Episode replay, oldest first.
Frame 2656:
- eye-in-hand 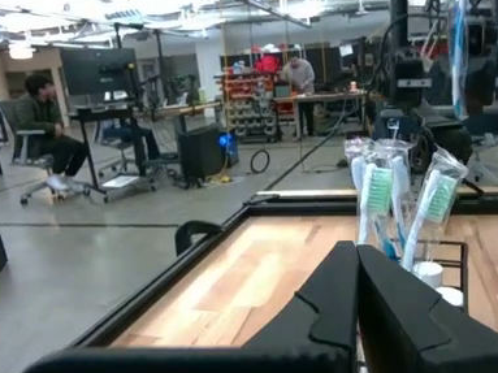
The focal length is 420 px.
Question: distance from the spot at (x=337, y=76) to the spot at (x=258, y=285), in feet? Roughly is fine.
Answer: distance from the spot at (x=337, y=76) to the spot at (x=258, y=285) is roughly 16 ft

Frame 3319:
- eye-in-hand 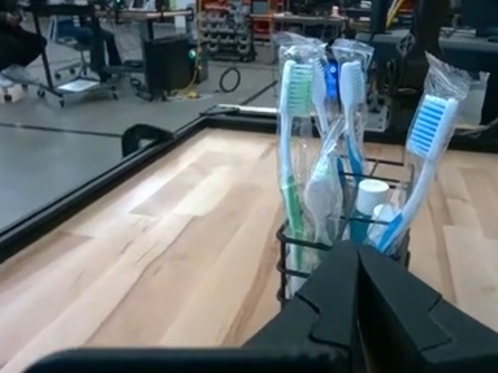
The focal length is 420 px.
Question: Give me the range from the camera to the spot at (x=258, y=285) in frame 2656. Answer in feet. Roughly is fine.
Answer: The camera sees the spot at (x=258, y=285) in frame 2656 at a depth of 2 ft.

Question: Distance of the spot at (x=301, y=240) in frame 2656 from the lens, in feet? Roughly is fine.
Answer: The depth of the spot at (x=301, y=240) in frame 2656 is 2 ft.

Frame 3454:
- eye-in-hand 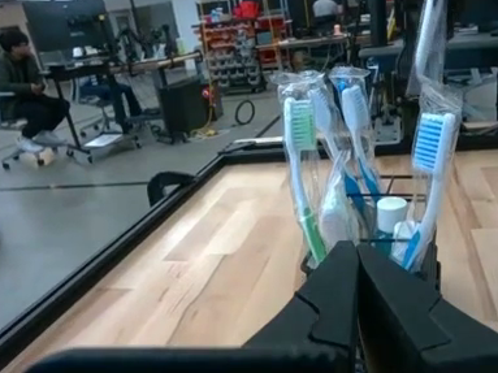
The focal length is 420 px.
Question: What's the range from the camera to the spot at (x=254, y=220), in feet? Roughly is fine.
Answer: The z-distance from the camera to the spot at (x=254, y=220) is 2 ft.

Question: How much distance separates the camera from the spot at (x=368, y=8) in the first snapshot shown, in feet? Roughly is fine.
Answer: Looking through the camera, the spot at (x=368, y=8) in the first snapshot shown is about 16 ft away.

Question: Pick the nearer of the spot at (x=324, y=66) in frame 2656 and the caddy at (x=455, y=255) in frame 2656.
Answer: In the depth comparison of the spot at (x=324, y=66) in frame 2656 and the caddy at (x=455, y=255) in frame 2656, the closer one is the caddy at (x=455, y=255) in frame 2656.

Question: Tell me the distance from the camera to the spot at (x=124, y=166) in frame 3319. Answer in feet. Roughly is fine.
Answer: Seen from the camera, the spot at (x=124, y=166) in frame 3319 lies at a depth of 2 ft.

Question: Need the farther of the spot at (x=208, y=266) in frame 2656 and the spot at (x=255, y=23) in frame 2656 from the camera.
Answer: In terms of distance to the camera, between the spot at (x=208, y=266) in frame 2656 and the spot at (x=255, y=23) in frame 2656 the larger belongs to the spot at (x=255, y=23) in frame 2656.

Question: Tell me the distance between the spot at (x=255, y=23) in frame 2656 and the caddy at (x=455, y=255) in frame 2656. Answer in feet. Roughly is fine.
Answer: The actual distance between the spot at (x=255, y=23) in frame 2656 and the caddy at (x=455, y=255) in frame 2656 is close to 17 ft.

